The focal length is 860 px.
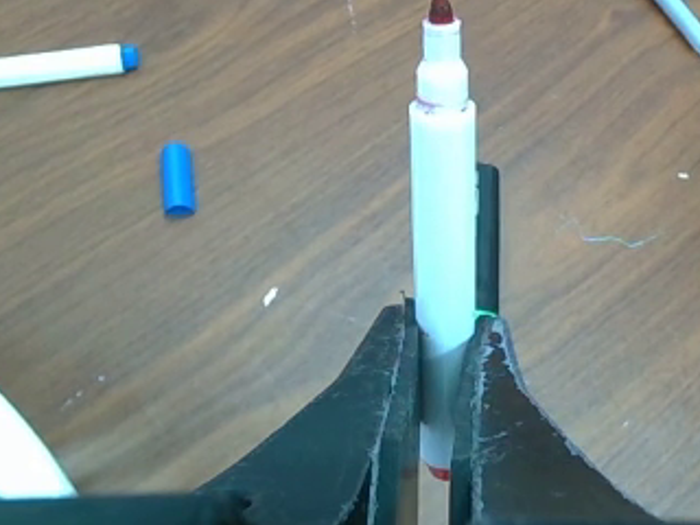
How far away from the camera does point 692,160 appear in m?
0.417

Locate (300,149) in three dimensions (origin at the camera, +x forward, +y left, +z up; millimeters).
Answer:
(403, 22, 53)

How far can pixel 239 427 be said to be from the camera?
36.3 cm

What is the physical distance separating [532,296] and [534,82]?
11.4cm

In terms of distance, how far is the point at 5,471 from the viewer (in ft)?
0.653

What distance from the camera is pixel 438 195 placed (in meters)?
0.122

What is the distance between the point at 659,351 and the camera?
1.263 feet

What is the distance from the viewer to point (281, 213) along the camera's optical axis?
1.288 ft

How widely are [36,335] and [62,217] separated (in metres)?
0.051

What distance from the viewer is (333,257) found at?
0.388 m

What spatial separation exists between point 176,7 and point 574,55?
0.201 metres

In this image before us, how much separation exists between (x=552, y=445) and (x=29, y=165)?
1.135ft

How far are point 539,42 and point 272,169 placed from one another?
0.155 metres

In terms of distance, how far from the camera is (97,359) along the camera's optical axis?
36.8cm

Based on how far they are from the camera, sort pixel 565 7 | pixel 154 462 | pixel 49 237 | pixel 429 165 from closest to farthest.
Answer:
pixel 429 165 < pixel 154 462 < pixel 49 237 < pixel 565 7

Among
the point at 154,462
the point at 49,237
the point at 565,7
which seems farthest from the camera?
the point at 565,7

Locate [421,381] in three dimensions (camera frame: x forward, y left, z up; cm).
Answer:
(11.0, -0.9, -1.5)

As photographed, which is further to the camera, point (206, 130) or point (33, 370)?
point (206, 130)

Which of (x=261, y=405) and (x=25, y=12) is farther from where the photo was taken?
(x=25, y=12)

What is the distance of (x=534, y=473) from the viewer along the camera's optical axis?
0.081m

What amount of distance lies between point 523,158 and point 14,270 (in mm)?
229

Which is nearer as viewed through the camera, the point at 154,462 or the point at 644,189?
the point at 154,462

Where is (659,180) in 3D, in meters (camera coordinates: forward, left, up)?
(0.412, -0.156, 0.041)
